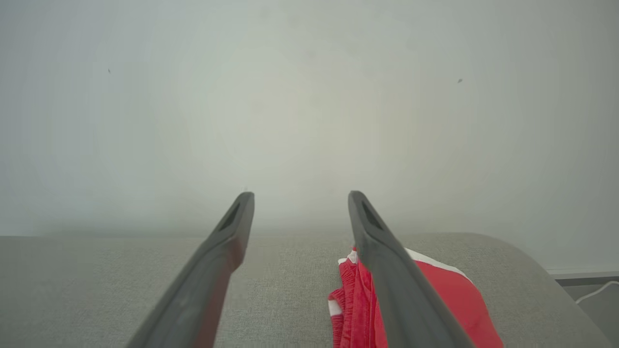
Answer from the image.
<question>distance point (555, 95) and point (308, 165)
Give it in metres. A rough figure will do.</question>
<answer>0.44 m</answer>
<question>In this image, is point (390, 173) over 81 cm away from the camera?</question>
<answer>nope</answer>
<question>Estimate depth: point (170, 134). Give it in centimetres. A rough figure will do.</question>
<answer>41 cm</answer>
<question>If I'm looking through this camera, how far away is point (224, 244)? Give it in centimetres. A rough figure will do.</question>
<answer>8 cm</answer>
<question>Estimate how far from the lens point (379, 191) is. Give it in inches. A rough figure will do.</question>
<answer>20 in</answer>
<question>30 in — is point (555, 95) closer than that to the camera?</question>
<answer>yep</answer>
